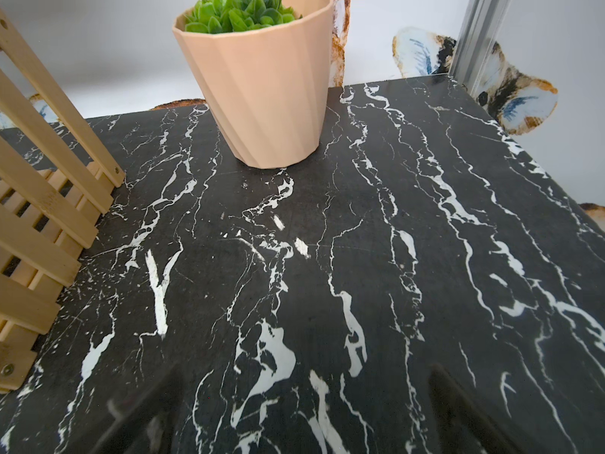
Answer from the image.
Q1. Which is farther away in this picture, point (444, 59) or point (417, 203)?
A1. point (444, 59)

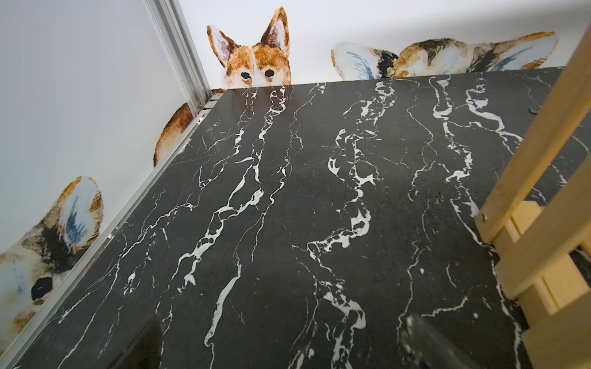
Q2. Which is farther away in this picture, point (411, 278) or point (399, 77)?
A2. point (399, 77)

